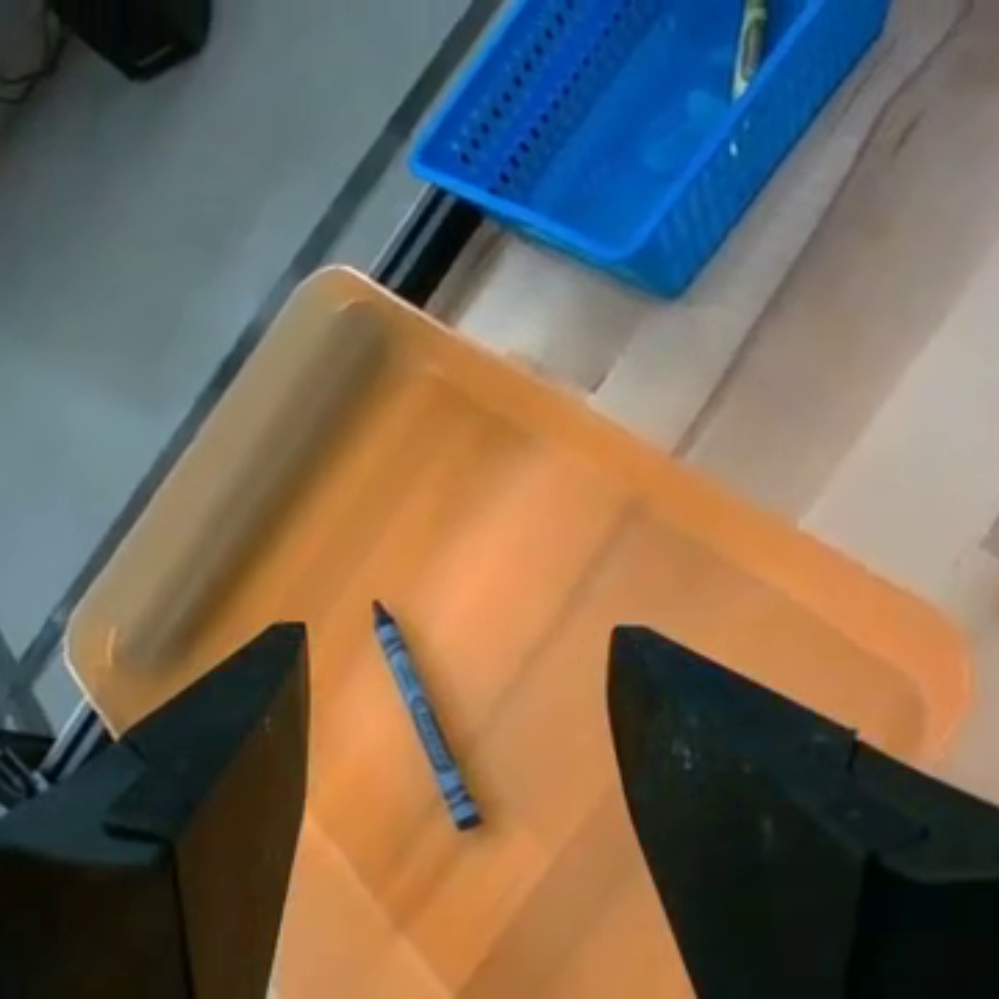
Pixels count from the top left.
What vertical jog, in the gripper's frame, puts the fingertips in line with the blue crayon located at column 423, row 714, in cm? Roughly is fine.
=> 12 down
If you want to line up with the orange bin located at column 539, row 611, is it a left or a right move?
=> right
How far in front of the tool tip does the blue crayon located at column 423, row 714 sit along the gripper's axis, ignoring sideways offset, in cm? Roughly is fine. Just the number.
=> 18
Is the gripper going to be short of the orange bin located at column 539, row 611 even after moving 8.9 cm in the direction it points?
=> yep
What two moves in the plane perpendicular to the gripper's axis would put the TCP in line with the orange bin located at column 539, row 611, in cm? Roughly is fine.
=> 4 right and 9 down
